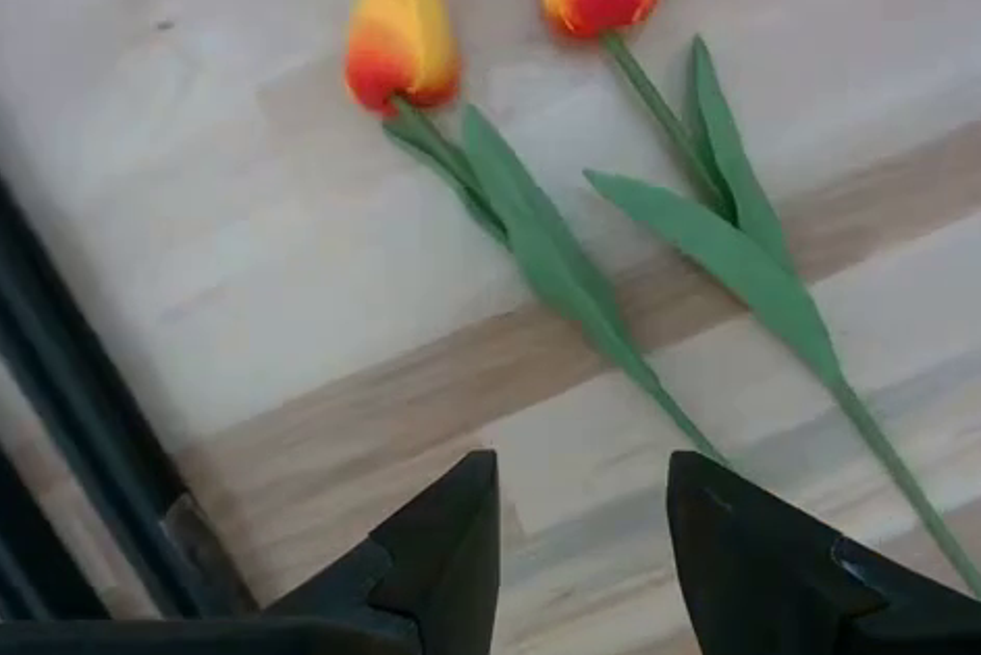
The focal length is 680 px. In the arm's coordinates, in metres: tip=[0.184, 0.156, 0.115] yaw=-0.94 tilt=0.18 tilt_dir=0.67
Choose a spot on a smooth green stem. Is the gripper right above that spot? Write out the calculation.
Smooth green stem: pixel (840, 389)
Going straight down, the gripper lands at: (556, 363)
Offset right in the picture ≈ 0.097 m
Offset up in the picture ≈ -0.009 m
Picture right, in the arm's axes = (cos(yaw), sin(yaw)) = (cos(-0.94), sin(-0.94)) = (0.590, -0.808)
Picture up, in the arm's axes = (-sin(yaw), cos(yaw)) = (0.808, 0.590)
Move = offset right × picture right + offset up × picture up = 0.097 × (0.590, -0.808) + (-0.009) × (0.808, 0.590) = (0.050, -0.084) m
New position = tip + move = (0.184, 0.156) + (0.050, -0.084) = (0.234, 0.072) m
Length of the move = √(0.050² + (-0.084)²) = 0.098 m
Lined up (within 0.02 m)? 0.098 ≥ 0.02, so no
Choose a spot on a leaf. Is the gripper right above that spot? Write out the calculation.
Leaf: pixel (684, 223)
Going straight down, the gripper lands at: (556, 363)
Offset right in the picture ≈ 0.039 m
Offset up in the picture ≈ 0.046 m
Picture right, in the arm's axes = (cos(yaw), sin(yaw)) = (cos(-0.94), sin(-0.94)) = (0.590, -0.808)
Picture up, in the arm's axes = (-sin(yaw), cos(yaw)) = (0.808, 0.590)
Move = offset right × picture right + offset up × picture up = 0.039 × (0.590, -0.808) + 0.046 × (0.808, 0.590) = (0.060, -0.004) m
New position = tip + move = (0.184, 0.156) + (0.060, -0.004) = (0.244, 0.152) m
Length of the move = √(0.060² + (-0.004)²) = 0.060 m
Lined up (within 0.02 m)? 0.060 ≥ 0.02, so no
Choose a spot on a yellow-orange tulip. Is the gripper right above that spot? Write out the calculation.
Yellow-orange tulip: pixel (402, 59)
Going straight down, the gripper lands at: (556, 363)
Offset right in the picture ≈ -0.045 m
Offset up in the picture ≈ 0.091 m
Picture right, in the arm's axes = (cos(yaw), sin(yaw)) = (cos(-0.94), sin(-0.94)) = (0.590, -0.808)
Picture up, in the arm's axes = (-sin(yaw), cos(yaw)) = (0.808, 0.590)
Move = offset right × picture right + offset up × picture up = -0.045 × (0.590, -0.808) + 0.091 × (0.808, 0.590) = (0.047, 0.090) m
New position = tip + move = (0.184, 0.156) + (0.047, 0.090) = (0.231, 0.246) m
Length of the move = √(0.047² + 0.090²) = 0.102 m
Lined up (within 0.02 m)? 0.102 ≥ 0.02, so no
